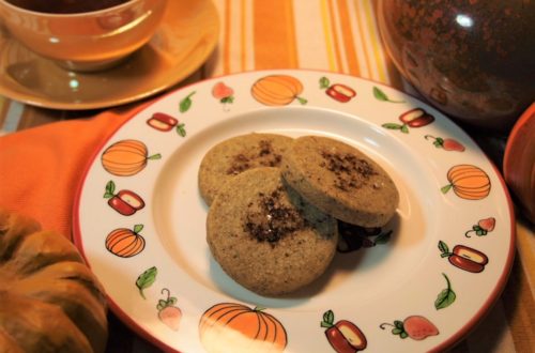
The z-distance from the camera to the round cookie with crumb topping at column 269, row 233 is 15 inches.
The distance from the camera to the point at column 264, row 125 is 18 inches.
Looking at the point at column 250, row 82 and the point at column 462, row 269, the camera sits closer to the point at column 462, row 269.
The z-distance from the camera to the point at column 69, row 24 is 18 inches.
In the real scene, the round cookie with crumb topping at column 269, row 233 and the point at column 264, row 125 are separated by 4 inches, point to point.
